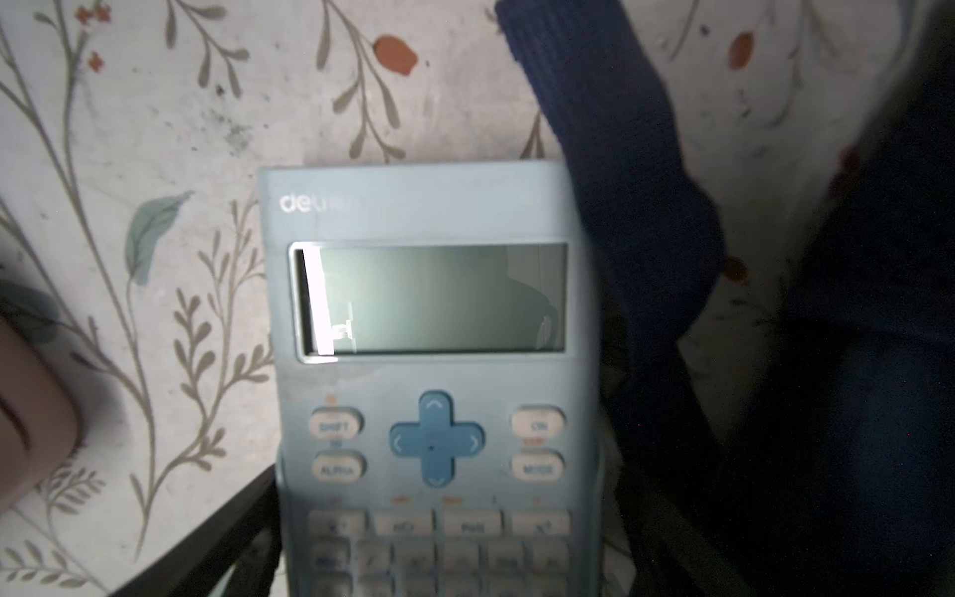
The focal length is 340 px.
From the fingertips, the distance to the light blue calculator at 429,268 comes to 2.4 in.
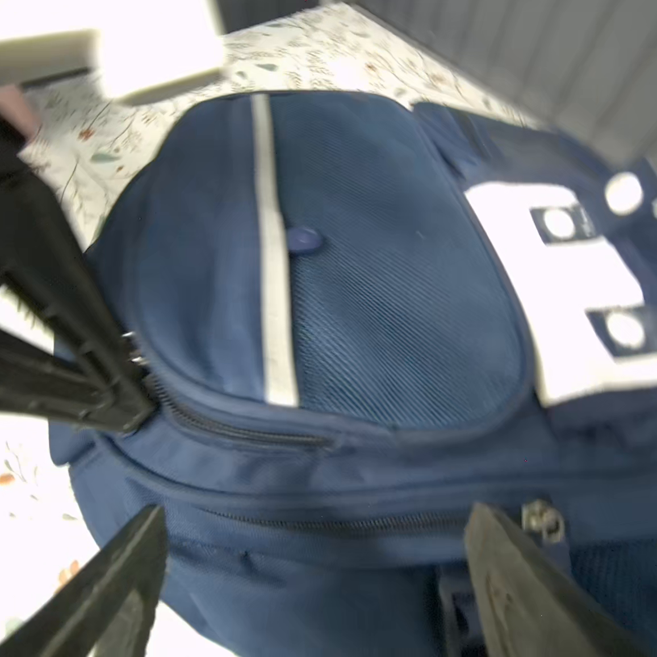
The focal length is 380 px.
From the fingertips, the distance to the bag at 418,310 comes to 3.7 in.
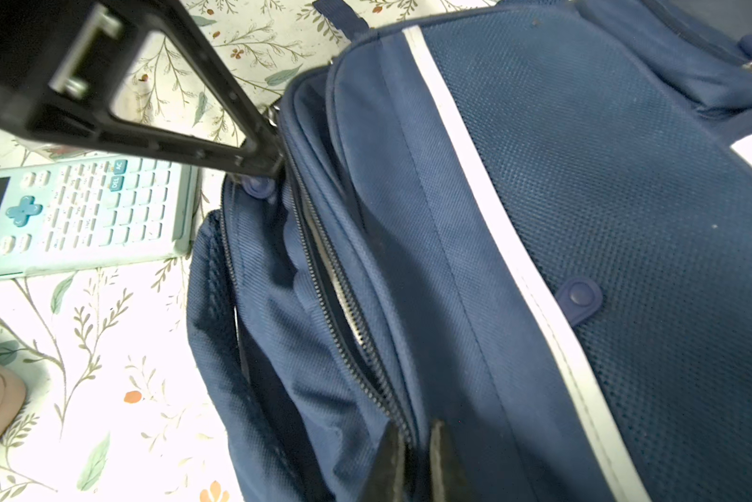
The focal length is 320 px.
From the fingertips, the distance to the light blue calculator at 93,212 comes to 10.5 in.
